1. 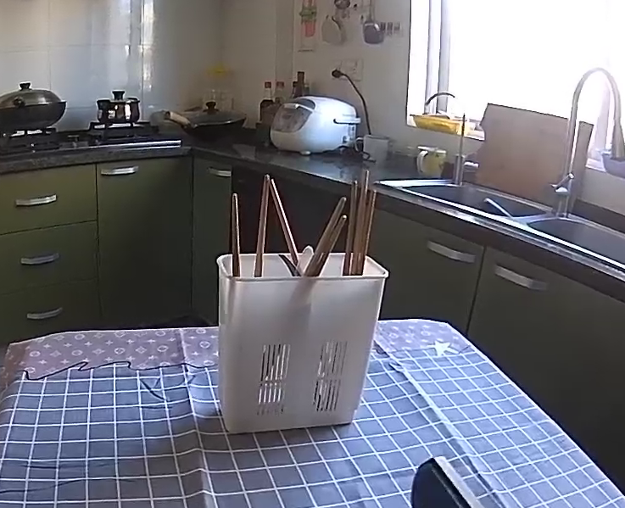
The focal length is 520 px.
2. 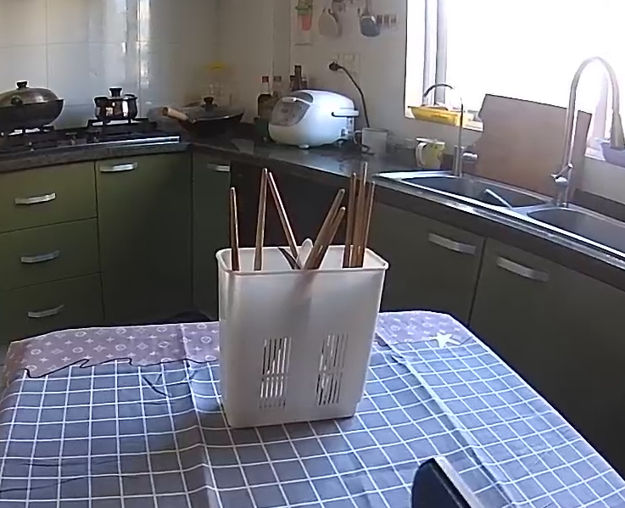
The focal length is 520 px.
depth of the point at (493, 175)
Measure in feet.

Approx. 5 feet.

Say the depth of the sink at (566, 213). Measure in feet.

Approx. 4 feet.

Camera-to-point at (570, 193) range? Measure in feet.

Approx. 4 feet.

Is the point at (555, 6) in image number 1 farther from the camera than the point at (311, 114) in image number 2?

No.

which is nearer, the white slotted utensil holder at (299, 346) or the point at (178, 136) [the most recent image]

The white slotted utensil holder at (299, 346).

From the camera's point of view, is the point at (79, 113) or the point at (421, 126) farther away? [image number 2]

The point at (79, 113).

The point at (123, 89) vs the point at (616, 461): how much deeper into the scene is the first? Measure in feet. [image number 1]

Approx. 5 feet.

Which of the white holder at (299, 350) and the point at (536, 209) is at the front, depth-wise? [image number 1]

The white holder at (299, 350).

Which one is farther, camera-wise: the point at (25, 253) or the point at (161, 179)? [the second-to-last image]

The point at (161, 179).

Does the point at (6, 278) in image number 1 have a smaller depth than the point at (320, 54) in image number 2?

Yes.

